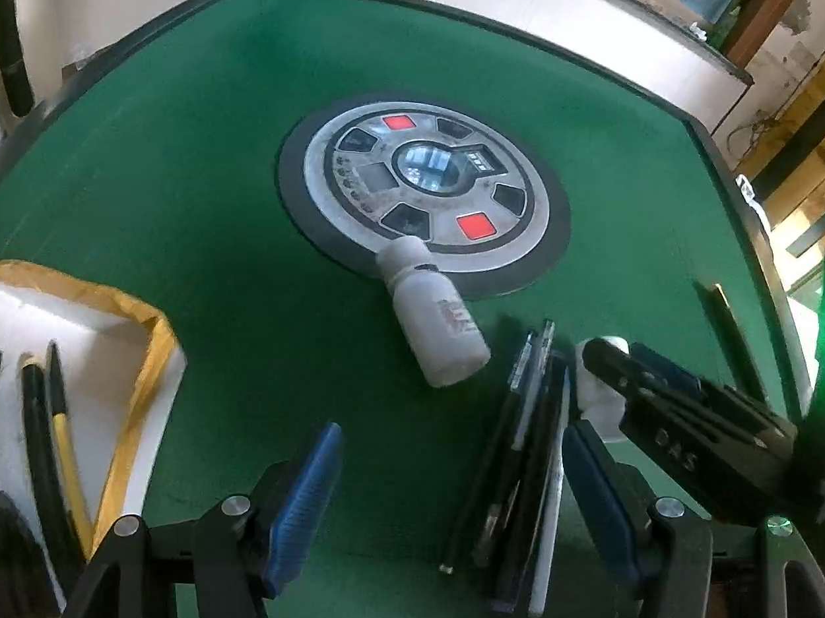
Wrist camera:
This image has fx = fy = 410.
A grasp on the white bottle at (449,346) requires a jaw opening of about 1.3 inches.
Along the camera's viewing axis, the white bottle at (449,346) is 7.4 inches out.
